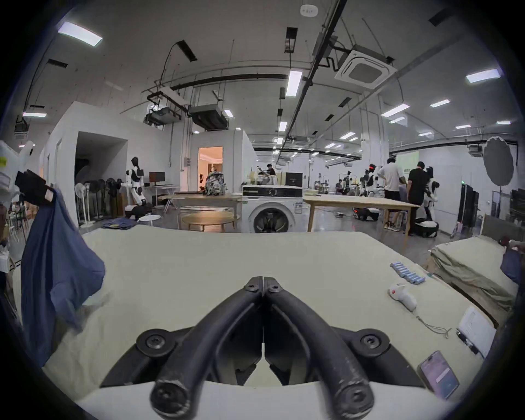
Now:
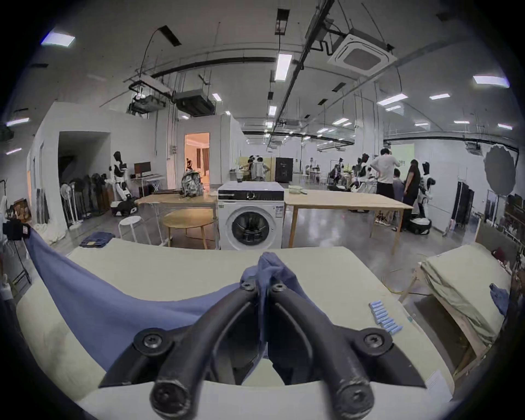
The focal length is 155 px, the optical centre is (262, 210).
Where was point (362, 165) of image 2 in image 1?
[370, 175]
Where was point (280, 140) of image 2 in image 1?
[289, 157]
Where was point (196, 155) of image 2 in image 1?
[208, 170]
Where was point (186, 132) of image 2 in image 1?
[199, 146]
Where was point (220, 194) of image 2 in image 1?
[245, 190]
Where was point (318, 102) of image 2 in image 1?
[325, 118]
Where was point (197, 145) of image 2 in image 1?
[209, 160]
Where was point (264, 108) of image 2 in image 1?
[274, 125]
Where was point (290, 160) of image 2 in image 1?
[300, 175]
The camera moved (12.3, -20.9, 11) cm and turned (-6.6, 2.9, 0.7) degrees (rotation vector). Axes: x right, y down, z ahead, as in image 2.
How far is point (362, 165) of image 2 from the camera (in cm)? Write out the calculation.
Same point in image 1: (370, 175)
Lens distortion: too large to triangulate
Depth: about 347.2 cm
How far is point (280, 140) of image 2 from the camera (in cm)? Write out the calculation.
Same point in image 1: (289, 157)
Lens distortion: small
With the camera's turn undone = (289, 157) rotated by (6.6, -2.9, -0.7) degrees = (281, 136)
Parallax in y = 136 - 140 = -4 px, too small to triangulate
Depth: about 763.4 cm
